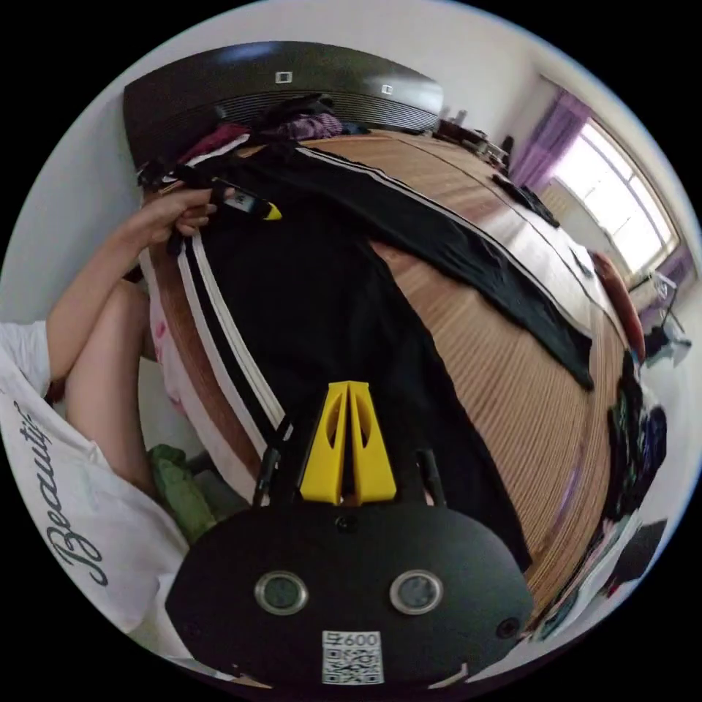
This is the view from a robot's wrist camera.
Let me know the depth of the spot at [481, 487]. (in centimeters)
23.8 centimeters
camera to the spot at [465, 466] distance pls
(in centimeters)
24.9 centimeters
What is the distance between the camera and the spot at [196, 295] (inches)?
10.8 inches
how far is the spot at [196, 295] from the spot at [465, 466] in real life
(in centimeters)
49.2 centimeters
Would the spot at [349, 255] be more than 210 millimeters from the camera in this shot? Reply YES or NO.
YES
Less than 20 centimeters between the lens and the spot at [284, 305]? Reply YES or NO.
NO
